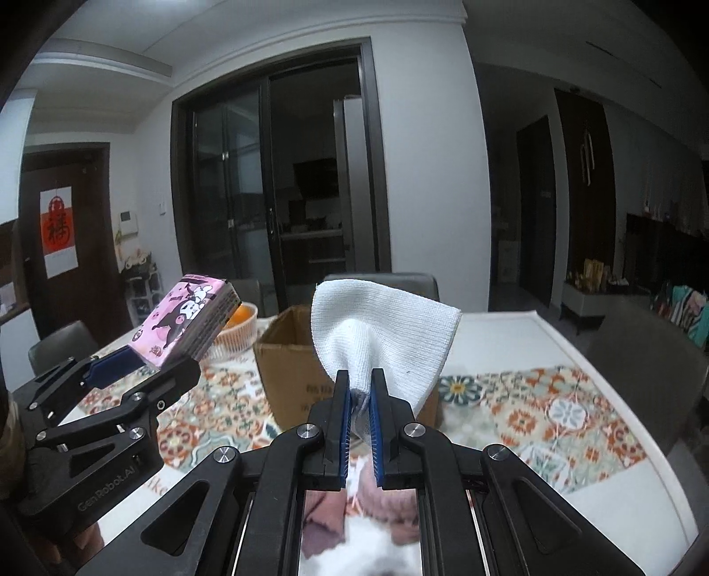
<question>How far away from the viewer does point (339, 457) sit? A rough figure will do.</question>
<answer>70 mm</answer>
<question>Please report the distance between the lens and point (212, 432). A rough figure will do.</question>
<answer>369 mm</answer>
<question>Report the depth value at point (551, 300). A rough figure will do.</question>
<answer>2398 mm</answer>
